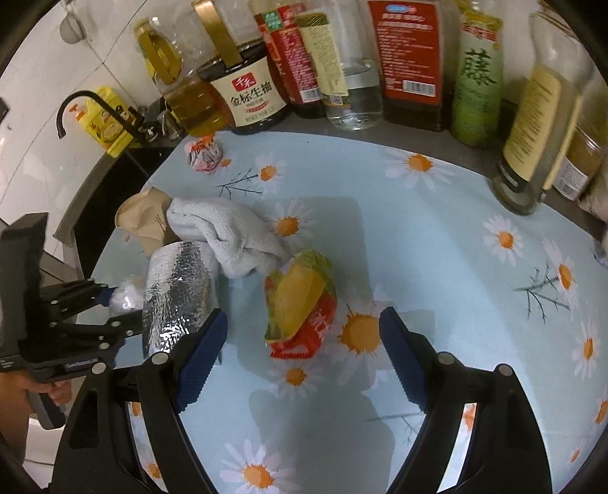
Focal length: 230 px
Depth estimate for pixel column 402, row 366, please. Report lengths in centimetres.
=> 8 centimetres.
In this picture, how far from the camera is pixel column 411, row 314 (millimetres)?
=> 134 millimetres.
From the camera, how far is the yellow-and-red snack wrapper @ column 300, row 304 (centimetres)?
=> 14 centimetres.
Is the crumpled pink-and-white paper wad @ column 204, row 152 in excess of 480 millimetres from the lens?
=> No.
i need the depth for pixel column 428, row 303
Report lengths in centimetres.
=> 13 centimetres.
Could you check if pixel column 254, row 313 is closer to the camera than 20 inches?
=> Yes.
